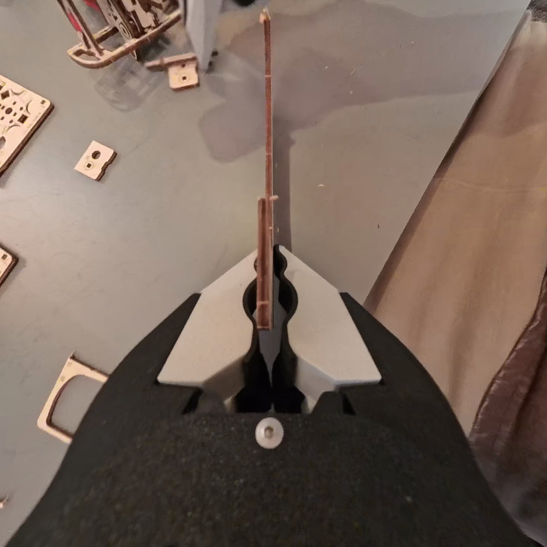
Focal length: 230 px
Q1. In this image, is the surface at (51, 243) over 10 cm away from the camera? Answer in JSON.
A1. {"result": true}

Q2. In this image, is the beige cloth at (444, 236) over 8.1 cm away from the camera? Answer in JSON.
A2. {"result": true}

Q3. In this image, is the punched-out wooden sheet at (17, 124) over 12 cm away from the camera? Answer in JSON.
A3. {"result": true}

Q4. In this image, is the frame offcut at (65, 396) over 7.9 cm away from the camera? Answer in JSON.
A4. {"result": true}

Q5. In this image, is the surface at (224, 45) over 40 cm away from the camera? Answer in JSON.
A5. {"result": false}

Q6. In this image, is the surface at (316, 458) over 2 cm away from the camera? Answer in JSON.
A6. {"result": true}

